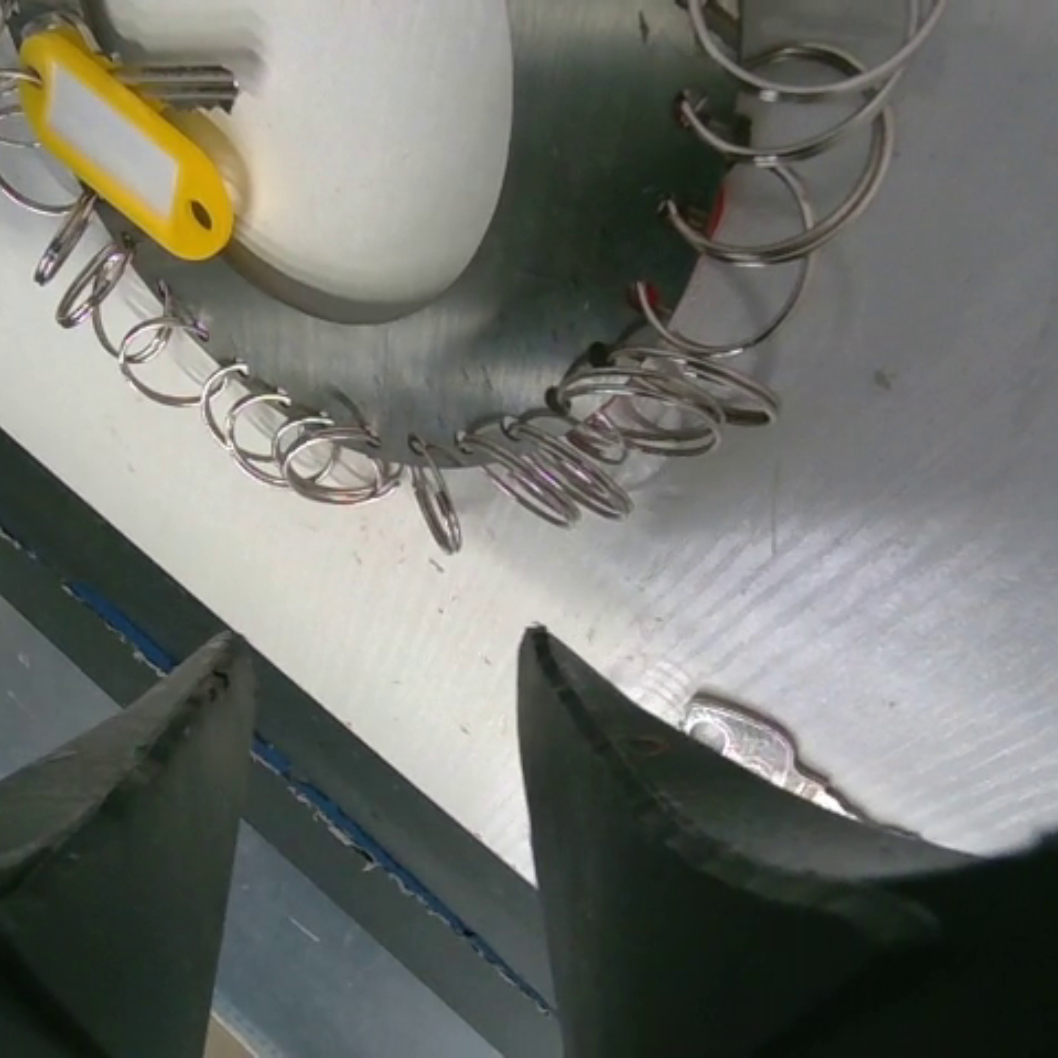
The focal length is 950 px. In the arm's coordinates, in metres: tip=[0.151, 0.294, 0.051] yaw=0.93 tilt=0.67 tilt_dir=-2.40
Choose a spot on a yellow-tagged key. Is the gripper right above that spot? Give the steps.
Yellow-tagged key: at (106, 133)
Going straight down, the gripper lands at: (514, 520)
Offset right in the image ≈ -0.082 m
Offset up in the image ≈ 0.053 m
Image right, in the arm's axes = (cos(yaw), sin(yaw)) = (cos(0.93), sin(0.93)) = (0.598, 0.802)
Image up, in the arm's axes = (-sin(yaw), cos(yaw)) = (-0.802, 0.598)
Move = offset right · image right + offset up · image up = -0.082 · (0.598, 0.802) + 0.053 · (-0.802, 0.598) = (-0.092, -0.034) m
New position = tip + move = (0.151, 0.294) + (-0.092, -0.034) = (0.059, 0.260) m
Length of the move = √((-0.092)² + (-0.034)²) = 0.098 m
Lined up (within 0.02 m)? 0.098 ≥ 0.02, so no
